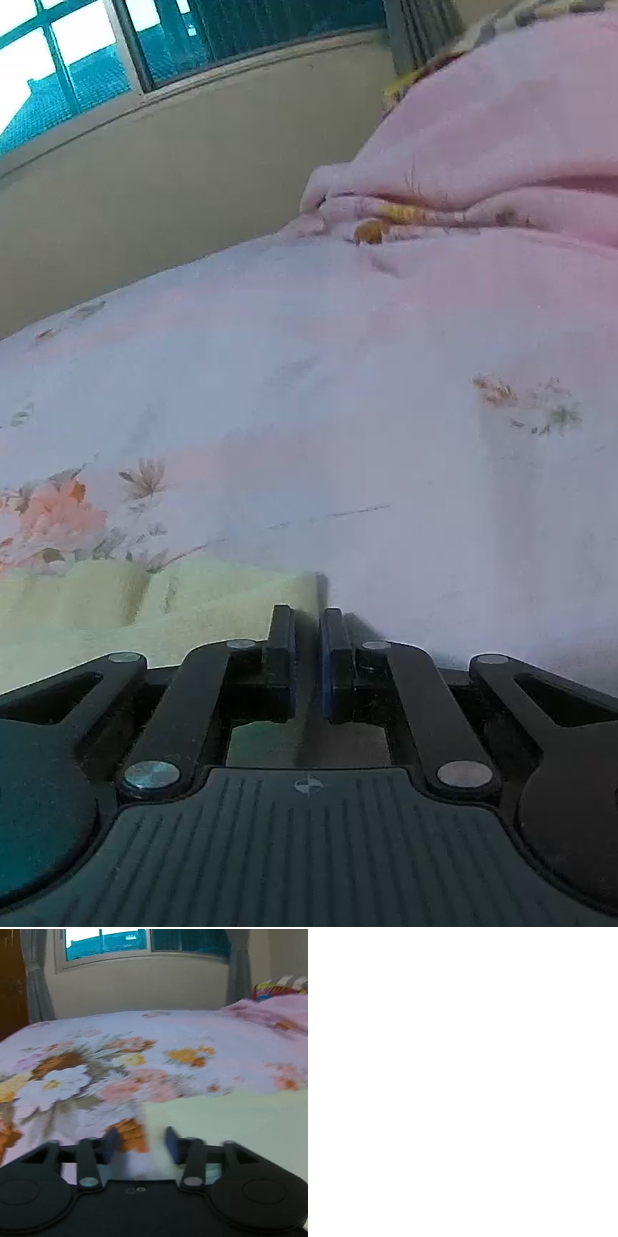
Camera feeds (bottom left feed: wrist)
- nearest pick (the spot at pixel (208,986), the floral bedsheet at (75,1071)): floral bedsheet at (75,1071)
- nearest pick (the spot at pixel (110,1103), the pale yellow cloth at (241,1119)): pale yellow cloth at (241,1119)
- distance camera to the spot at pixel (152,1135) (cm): 17
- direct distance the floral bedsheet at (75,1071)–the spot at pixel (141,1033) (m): 0.23
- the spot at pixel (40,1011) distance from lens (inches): 49
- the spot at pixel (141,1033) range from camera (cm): 46
